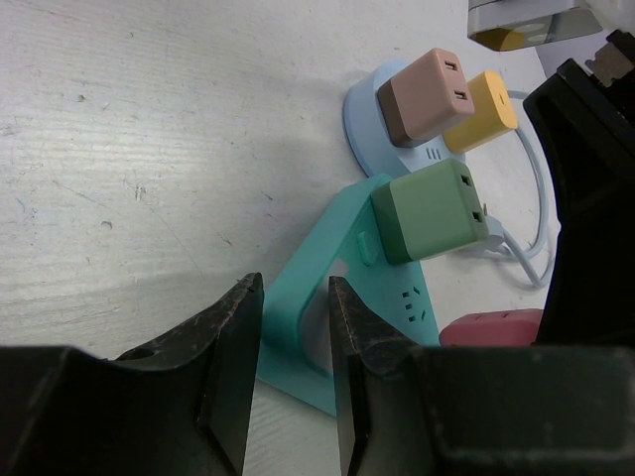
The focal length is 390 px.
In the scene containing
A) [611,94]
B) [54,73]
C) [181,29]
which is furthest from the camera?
[181,29]

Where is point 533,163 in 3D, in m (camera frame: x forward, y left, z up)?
(0.457, -0.264, 0.093)

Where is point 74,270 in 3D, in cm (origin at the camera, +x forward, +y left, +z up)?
(14.3, 8.7, -1.1)

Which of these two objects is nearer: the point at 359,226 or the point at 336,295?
the point at 336,295

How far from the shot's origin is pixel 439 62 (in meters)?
0.21

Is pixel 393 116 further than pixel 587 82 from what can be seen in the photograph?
Yes

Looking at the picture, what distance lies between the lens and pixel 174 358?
7.1cm

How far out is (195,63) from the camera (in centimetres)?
20.2

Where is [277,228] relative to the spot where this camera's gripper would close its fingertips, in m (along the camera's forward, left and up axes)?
(0.056, 0.012, 0.024)

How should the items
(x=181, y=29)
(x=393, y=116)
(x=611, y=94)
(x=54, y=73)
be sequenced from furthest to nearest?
1. (x=393, y=116)
2. (x=181, y=29)
3. (x=54, y=73)
4. (x=611, y=94)

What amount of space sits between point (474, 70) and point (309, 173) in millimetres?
313

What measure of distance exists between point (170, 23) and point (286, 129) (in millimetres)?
80

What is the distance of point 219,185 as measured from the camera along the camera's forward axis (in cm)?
19.1

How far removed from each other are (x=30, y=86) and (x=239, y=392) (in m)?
0.14

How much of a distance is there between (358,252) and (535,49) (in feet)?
2.19

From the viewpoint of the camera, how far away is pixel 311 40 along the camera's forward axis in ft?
0.87

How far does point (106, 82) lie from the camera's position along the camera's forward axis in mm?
169

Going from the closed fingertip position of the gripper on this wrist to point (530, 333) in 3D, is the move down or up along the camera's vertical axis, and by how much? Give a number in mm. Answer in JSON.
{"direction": "down", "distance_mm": 19}

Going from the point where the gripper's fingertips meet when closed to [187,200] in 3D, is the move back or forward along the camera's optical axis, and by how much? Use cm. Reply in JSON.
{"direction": "forward", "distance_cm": 2.8}

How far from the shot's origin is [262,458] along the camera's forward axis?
167 mm

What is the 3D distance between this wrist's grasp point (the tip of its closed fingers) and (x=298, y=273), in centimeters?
1.1

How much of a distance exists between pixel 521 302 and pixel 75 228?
350 millimetres

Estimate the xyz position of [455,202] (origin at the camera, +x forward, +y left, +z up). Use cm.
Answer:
(17.3, -6.5, 1.7)

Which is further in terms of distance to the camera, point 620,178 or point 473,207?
point 473,207

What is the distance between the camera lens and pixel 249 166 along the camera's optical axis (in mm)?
205

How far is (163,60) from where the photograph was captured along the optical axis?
0.19m

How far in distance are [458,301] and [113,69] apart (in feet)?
0.85
